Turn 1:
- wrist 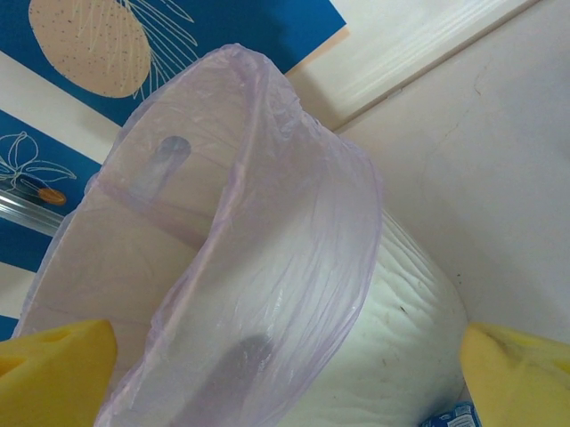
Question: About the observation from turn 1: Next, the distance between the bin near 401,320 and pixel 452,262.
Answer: Straight line: 17.9 centimetres.

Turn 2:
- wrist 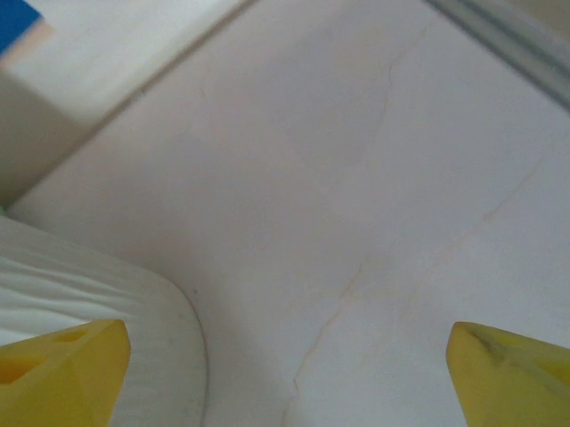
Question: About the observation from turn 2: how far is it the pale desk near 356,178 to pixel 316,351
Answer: They're about 14.5 centimetres apart.

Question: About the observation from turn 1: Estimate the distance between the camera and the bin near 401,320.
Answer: Around 21.7 centimetres.

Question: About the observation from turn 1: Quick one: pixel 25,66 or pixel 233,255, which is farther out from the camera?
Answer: That's pixel 25,66.

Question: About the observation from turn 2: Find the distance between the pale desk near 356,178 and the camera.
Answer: 30.1 centimetres from the camera.

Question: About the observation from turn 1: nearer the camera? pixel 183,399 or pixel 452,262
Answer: Pixel 183,399 is closest.

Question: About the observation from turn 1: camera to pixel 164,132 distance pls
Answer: Its depth is about 31.6 centimetres.

